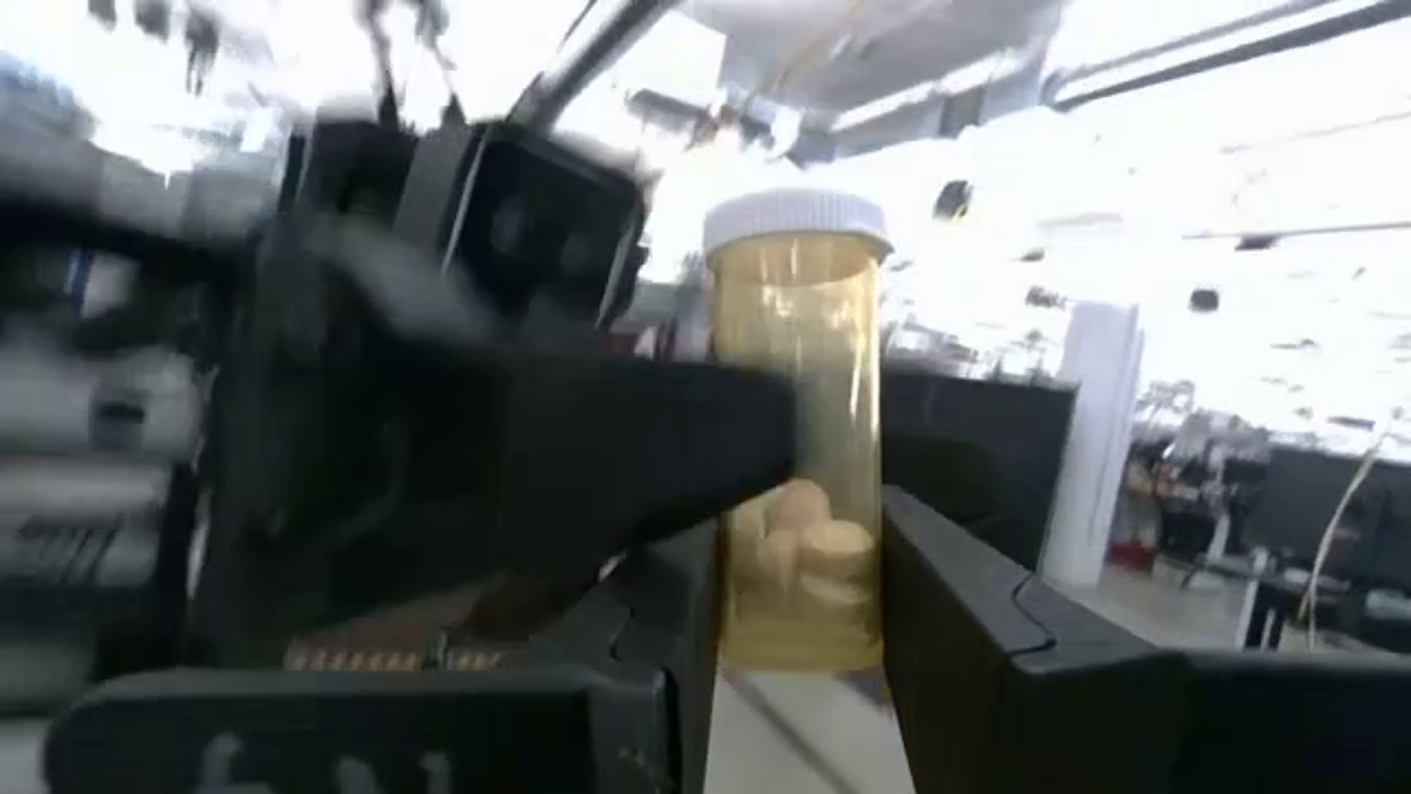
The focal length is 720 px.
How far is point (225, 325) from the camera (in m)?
0.122
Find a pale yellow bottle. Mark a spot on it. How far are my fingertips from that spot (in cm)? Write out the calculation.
Where the fingertips would meet: at (784, 521), depth ≈ 10.9 cm
Pale yellow bottle: at (796, 239), depth ≈ 9.5 cm
Ahead = object depth - fingertip depth = 9.5 - 10.9 = -1.4 cm
Right of the fingertips ≈ 0.0 cm
Down from the fingertips ≈ -4.0 cm
Straight-line distance = sqrt(ahead^2 + right^2 + down^2) = sqrt((-1.4)^2 + 0.0^2 + (-4.0)^2) = 4.2 cm
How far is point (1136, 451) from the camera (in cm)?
448.9
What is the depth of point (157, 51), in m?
3.292
